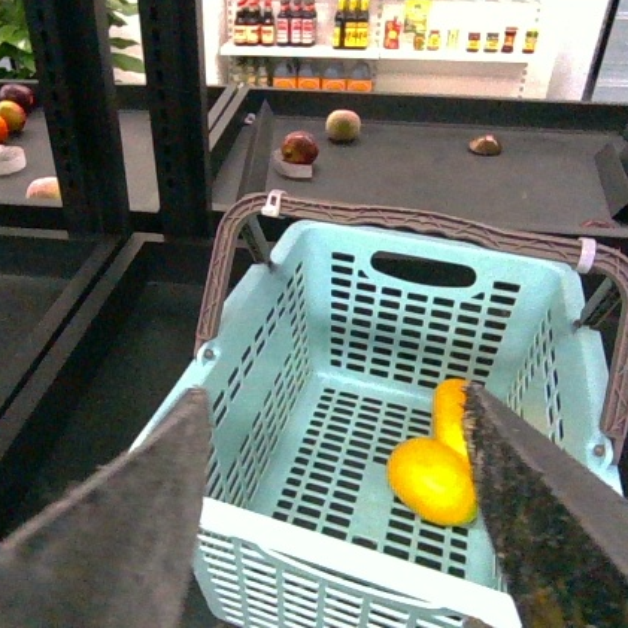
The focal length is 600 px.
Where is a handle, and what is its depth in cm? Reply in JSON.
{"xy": [607, 261], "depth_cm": 36.5}
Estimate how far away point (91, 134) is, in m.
0.84
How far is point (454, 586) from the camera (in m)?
0.30
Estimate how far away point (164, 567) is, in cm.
7.0
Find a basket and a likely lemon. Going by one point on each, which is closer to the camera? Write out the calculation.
Basket: pixel (333, 351), depth ≈ 69.0 cm
Likely lemon: pixel (428, 475), depth ≈ 52.0 cm
Comparison: 52.0 < 69.0
Closer to the camera: likely lemon
